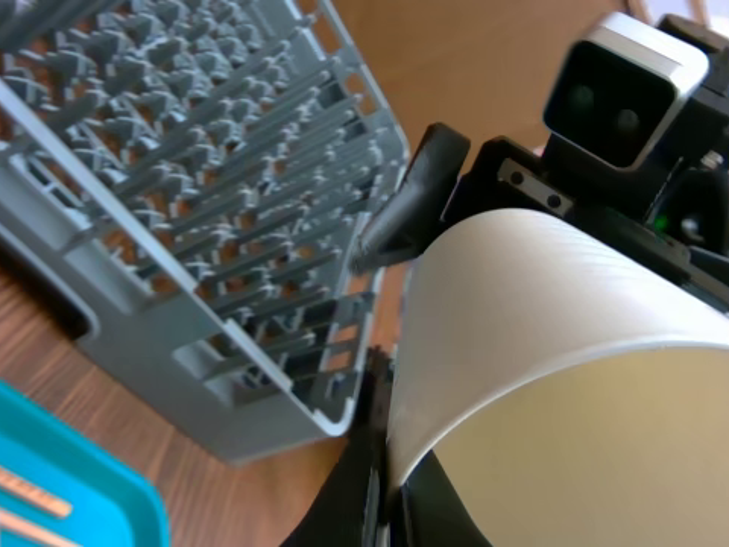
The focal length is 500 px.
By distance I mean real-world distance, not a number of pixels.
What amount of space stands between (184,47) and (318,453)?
409mm

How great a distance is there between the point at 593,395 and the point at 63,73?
1.274 feet

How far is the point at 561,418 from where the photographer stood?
5.28 inches

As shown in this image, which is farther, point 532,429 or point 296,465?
point 296,465

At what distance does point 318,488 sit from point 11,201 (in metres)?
0.349

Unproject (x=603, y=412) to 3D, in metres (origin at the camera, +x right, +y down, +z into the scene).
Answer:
(0.064, 0.037, 0.129)

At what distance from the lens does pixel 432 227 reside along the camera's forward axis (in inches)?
8.70

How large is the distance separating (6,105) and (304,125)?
16.89 inches

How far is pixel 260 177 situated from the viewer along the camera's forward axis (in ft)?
1.698

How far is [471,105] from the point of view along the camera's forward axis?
799 millimetres

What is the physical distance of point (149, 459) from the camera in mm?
338

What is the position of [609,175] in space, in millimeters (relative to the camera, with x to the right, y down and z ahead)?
(100, -40, 195)

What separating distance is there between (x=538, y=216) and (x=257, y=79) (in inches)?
19.82

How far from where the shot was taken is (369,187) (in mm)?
663

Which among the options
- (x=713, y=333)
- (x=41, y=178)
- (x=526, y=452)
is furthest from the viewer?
(x=41, y=178)

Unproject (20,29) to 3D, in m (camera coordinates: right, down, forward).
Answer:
(-0.225, -0.160, 0.332)

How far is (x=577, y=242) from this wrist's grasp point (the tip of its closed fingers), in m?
0.068

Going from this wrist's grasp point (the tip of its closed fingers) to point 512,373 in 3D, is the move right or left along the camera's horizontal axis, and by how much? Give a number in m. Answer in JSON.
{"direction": "right", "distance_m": 0.019}

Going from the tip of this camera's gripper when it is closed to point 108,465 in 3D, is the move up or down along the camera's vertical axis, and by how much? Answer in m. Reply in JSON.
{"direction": "down", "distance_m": 0.080}

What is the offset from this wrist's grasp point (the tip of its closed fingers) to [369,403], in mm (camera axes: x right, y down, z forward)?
(3, 113, 464)

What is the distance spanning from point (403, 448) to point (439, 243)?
0.079m

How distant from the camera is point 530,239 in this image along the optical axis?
0.121m

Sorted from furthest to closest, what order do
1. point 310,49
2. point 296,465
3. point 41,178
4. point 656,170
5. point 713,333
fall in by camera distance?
point 310,49
point 296,465
point 41,178
point 656,170
point 713,333

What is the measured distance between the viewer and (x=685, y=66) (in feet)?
0.507

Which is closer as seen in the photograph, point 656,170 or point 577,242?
point 577,242

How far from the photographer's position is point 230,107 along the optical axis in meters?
0.480

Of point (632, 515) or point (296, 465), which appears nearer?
point (632, 515)
